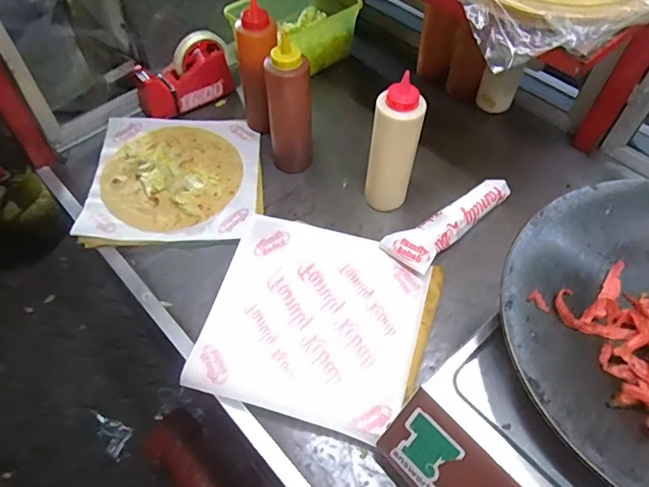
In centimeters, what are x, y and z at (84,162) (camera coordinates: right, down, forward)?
(-40.9, -13.9, 81.1)

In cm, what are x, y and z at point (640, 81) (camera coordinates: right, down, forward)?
(44.6, -22.9, 68.2)

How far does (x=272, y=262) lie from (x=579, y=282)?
1.213 feet

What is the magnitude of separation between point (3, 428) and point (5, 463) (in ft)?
0.450

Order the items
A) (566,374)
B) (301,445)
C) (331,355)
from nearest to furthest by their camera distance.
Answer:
(566,374) → (301,445) → (331,355)

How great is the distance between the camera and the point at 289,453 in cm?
51.4

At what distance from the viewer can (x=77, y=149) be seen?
802mm

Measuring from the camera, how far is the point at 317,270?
2.114 feet

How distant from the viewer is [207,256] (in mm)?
658

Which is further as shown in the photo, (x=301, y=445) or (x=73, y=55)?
(x=73, y=55)

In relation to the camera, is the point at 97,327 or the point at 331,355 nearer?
the point at 331,355

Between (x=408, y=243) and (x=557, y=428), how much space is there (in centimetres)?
31.0

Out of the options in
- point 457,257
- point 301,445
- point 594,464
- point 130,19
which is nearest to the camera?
point 594,464

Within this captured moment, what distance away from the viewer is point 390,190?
0.669 m

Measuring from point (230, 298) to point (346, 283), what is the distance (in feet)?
0.504

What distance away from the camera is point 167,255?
0.671 m

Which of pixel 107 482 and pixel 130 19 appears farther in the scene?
pixel 130 19

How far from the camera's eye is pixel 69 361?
1.786 meters

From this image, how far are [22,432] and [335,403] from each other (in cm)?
152.9

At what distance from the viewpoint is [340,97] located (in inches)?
33.52

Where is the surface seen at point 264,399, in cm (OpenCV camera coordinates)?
(-6.8, 17.6, 53.3)

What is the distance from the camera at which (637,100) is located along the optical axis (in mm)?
700

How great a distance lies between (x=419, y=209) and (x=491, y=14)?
0.993ft
